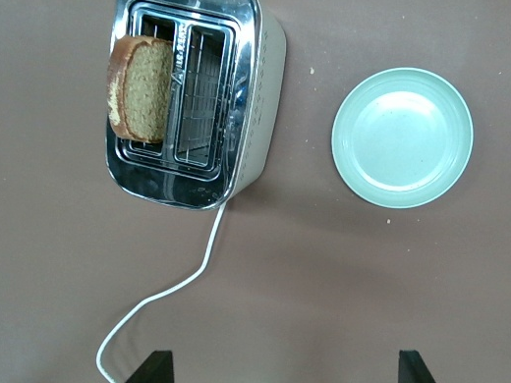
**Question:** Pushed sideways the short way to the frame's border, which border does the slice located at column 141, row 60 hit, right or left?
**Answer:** Left

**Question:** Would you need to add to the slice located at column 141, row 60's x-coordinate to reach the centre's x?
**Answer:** Yes

